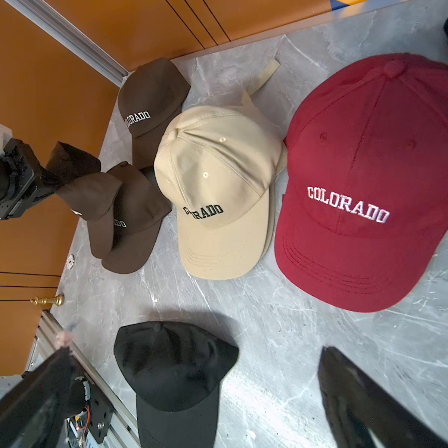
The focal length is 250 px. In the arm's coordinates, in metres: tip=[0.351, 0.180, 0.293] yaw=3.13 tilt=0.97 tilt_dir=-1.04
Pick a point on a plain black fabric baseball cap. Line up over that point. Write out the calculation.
Plain black fabric baseball cap: pixel (174, 361)
Spot straight below the gripper: (333, 326)
Offset right in the picture ≈ -0.197 m
Offset up in the picture ≈ -0.047 m
Picture right, in the arm's axes = (cos(yaw), sin(yaw)) = (cos(3.13), sin(3.13)) = (-1.000, 0.012)
Picture up, in the arm's axes = (-sin(yaw), cos(yaw)) = (-0.012, -1.000)
Move = offset right * picture right + offset up * picture up = -0.197 * (-1.000, 0.012) + (-0.047) * (-0.012, -1.000) = (0.198, 0.045) m
Target = tip + move = (0.351, 0.180) + (0.198, 0.045) = (0.549, 0.225) m
Length of the move = sqrt(0.198^2 + 0.045^2) = 0.203 m
Lined up before moving (within 0.02 m)? 0.203 >= 0.02, so no
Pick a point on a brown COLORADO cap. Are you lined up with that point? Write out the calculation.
Brown COLORADO cap: pixel (89, 193)
Spot straight below the gripper: (333, 326)
Offset right in the picture ≈ -0.312 m
Offset up in the picture ≈ 0.189 m
Picture right, in the arm's axes = (cos(yaw), sin(yaw)) = (cos(3.13), sin(3.13)) = (-1.000, 0.012)
Picture up, in the arm's axes = (-sin(yaw), cos(yaw)) = (-0.012, -1.000)
Move = offset right * picture right + offset up * picture up = -0.312 * (-1.000, 0.012) + 0.189 * (-0.012, -1.000) = (0.310, -0.193) m
Target = tip + move = (0.351, 0.180) + (0.310, -0.193) = (0.661, -0.013) m
Length of the move = sqrt(0.310^2 + (-0.193)^2) = 0.365 m
Lined up (within 0.02 m)? 0.365 >= 0.02, so no
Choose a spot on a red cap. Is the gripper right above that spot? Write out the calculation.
Red cap: pixel (398, 156)
Spot straight below the gripper: (333, 326)
Offset right in the picture ≈ 0.089 m
Offset up in the picture ≈ 0.134 m
Picture right, in the arm's axes = (cos(yaw), sin(yaw)) = (cos(3.13), sin(3.13)) = (-1.000, 0.012)
Picture up, in the arm's axes = (-sin(yaw), cos(yaw)) = (-0.012, -1.000)
Move = offset right * picture right + offset up * picture up = 0.089 * (-1.000, 0.012) + 0.134 * (-0.012, -1.000) = (-0.091, -0.133) m
Target = tip + move = (0.351, 0.180) + (-0.091, -0.133) = (0.260, 0.047) m
Length of the move = sqrt((-0.091)^2 + (-0.133)^2) = 0.161 m
Lined up (within 0.02 m)? 0.161 >= 0.02, so no
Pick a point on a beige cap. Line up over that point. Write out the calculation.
Beige cap: pixel (219, 157)
Spot straight below the gripper: (333, 326)
Offset right in the picture ≈ -0.091 m
Offset up in the picture ≈ 0.201 m
Picture right, in the arm's axes = (cos(yaw), sin(yaw)) = (cos(3.13), sin(3.13)) = (-1.000, 0.012)
Picture up, in the arm's axes = (-sin(yaw), cos(yaw)) = (-0.012, -1.000)
Move = offset right * picture right + offset up * picture up = -0.091 * (-1.000, 0.012) + 0.201 * (-0.012, -1.000) = (0.089, -0.202) m
Target = tip + move = (0.351, 0.180) + (0.089, -0.202) = (0.440, -0.022) m
Length of the move = sqrt(0.089^2 + (-0.202)^2) = 0.221 m
Lined up before moving (within 0.02 m)? 0.221 >= 0.02, so no
